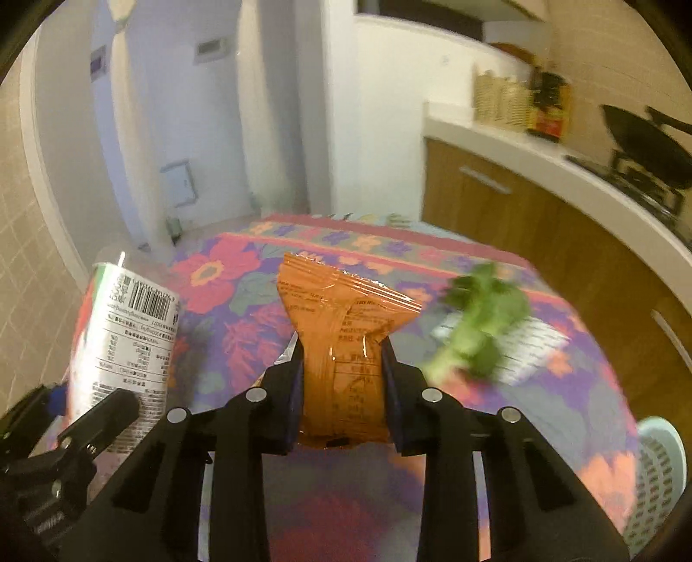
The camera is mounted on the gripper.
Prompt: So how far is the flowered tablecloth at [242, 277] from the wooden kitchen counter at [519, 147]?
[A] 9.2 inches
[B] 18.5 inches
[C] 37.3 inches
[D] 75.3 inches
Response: B

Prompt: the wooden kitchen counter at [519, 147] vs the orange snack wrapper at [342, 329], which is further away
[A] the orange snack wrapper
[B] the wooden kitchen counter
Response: B

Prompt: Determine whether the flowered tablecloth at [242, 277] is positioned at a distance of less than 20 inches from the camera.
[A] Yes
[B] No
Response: A

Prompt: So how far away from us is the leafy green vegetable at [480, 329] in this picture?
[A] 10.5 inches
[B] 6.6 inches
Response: B

